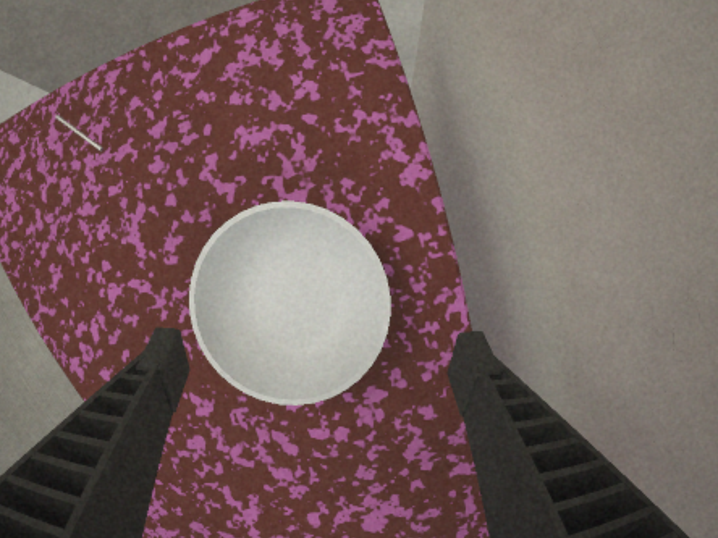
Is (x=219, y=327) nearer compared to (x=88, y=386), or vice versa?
(x=219, y=327)

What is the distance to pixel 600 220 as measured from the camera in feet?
0.468

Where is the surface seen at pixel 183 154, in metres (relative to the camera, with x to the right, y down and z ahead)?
(-0.106, -0.069, 0.223)

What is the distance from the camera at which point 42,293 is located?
0.233 metres

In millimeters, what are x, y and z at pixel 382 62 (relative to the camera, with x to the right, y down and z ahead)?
(16, -119, 214)

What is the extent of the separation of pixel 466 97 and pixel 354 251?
0.511ft

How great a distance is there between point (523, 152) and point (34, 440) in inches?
16.24

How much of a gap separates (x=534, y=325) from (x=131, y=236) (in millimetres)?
267

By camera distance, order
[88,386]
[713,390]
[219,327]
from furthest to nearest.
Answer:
[88,386] → [219,327] → [713,390]

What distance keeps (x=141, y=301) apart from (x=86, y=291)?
0.155 ft

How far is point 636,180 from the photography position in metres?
0.112

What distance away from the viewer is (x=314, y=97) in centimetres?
21.7

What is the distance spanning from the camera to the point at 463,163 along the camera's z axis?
0.338 metres

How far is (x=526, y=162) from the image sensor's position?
0.203 metres

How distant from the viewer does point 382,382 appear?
0.729 feet

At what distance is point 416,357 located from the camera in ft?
0.724
